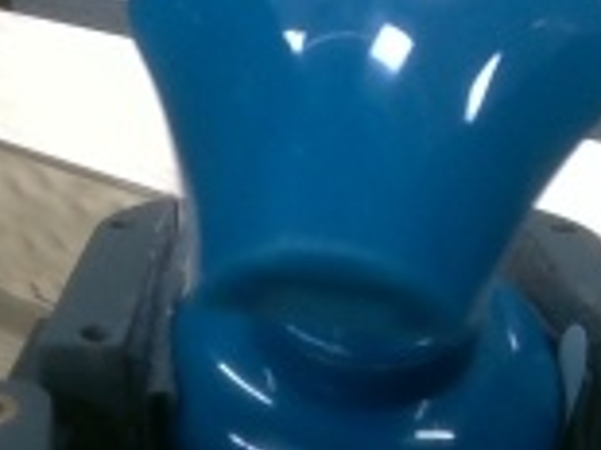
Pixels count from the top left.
So how far away from us is point (478,48) in this picture (millimeters)? No need to be exact.
Answer:
I'd say 62mm.
Report the point-to-point distance between point (63,358) and point (571,64). Give it in millimeters. No need to be exact.
Answer:
It's about 48mm.
Between point (571,64) and point (75,207), what's closest to the camera?
Answer:
Point (571,64) sits closer.
Depth reading at point (63,358) (millimeters)? No need to be exact.
Answer:
Approximately 73mm.
Depth-wise, how much farther is point (556,238) than point (207,420) (millimeters)? No need to be exact.
Answer:
The gap is 21mm.
Range to point (521,385) (millimeters)? No need to be exact.
Answer:
It's 76mm away.
